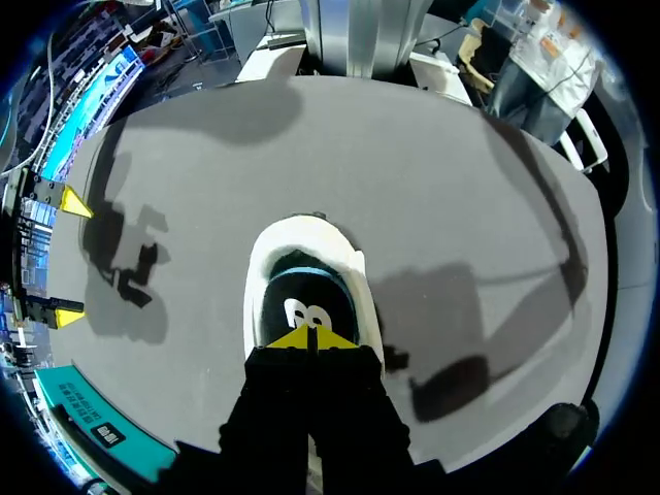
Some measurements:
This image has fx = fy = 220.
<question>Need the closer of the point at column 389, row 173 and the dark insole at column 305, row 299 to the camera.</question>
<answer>The dark insole at column 305, row 299 is in front.</answer>
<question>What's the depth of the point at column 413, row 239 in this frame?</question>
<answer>21 centimeters from the camera.</answer>
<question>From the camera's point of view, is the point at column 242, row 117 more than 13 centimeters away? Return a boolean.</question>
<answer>True</answer>
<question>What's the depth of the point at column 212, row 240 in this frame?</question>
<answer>I'd estimate 22 centimeters.</answer>
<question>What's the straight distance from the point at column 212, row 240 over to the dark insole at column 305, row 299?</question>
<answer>Somewhere around 15 centimeters.</answer>
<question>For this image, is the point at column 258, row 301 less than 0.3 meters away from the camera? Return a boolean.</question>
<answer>True</answer>
